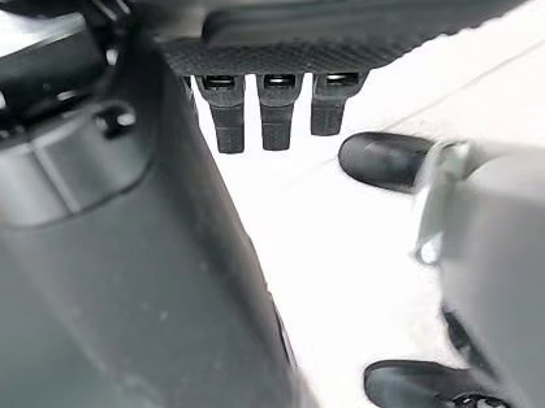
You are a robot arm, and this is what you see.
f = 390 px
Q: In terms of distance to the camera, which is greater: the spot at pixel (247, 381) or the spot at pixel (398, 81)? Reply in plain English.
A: The spot at pixel (398, 81), it's more distant.
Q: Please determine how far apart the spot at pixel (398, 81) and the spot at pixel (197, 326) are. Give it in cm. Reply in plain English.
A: About 49.2 centimeters.
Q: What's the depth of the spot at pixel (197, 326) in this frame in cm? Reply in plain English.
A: Roughly 6.7 centimeters.
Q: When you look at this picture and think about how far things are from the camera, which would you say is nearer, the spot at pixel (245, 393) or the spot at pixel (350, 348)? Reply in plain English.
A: Looks like the spot at pixel (245, 393).
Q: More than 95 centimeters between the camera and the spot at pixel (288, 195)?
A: No.
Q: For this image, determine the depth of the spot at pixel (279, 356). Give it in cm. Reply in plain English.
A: Estimated at 8.7 centimeters.
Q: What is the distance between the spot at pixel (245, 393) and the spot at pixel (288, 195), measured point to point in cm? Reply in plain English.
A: Just about 46.6 centimeters.
